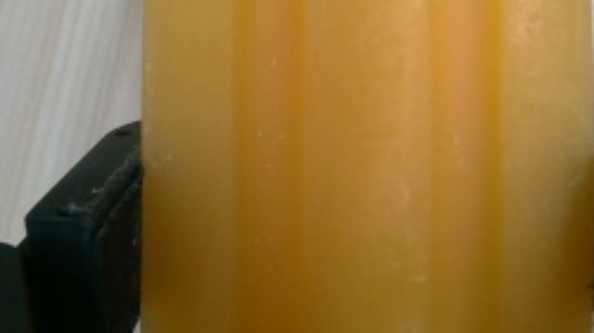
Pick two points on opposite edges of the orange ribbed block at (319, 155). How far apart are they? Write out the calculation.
Physical size ≈ 6.7 cm
Opposite edges: (143, 155), (592, 155)
Apparent size = 592 − 143 = 449 px
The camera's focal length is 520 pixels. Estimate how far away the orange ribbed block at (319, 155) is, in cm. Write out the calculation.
Depth = focal length × physical size ÷ apparent size = 520 × 6.7 ÷ 449 = 7.8 cm
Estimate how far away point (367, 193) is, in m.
0.073
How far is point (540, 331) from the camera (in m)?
0.075
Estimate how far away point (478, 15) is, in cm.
7.5
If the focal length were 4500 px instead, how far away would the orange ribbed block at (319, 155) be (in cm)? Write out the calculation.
Depth = focal length × physical size ÷ apparent size = 4500 × 6.7 ÷ 449 = 67.1 cm
